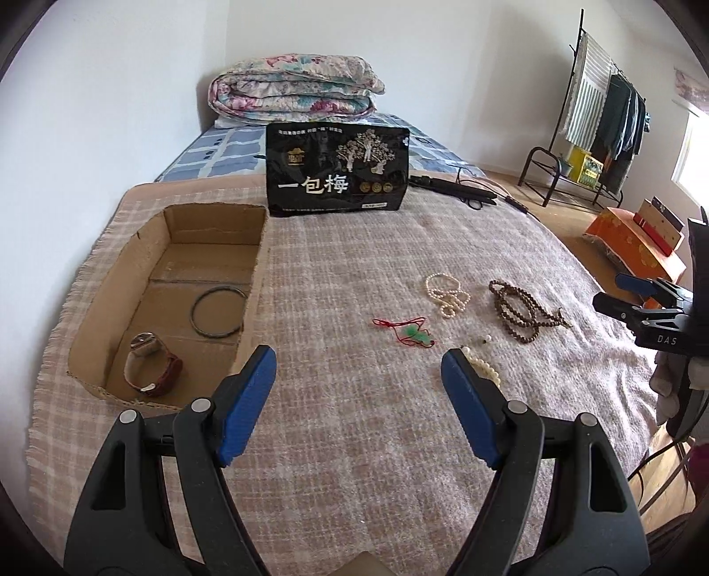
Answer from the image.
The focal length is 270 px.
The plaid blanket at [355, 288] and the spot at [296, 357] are 11.5 cm apart.
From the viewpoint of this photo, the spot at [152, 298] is 26.3 cm away.
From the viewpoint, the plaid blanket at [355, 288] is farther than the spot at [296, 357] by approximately 7.7 cm.
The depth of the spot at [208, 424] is 6.4 cm.
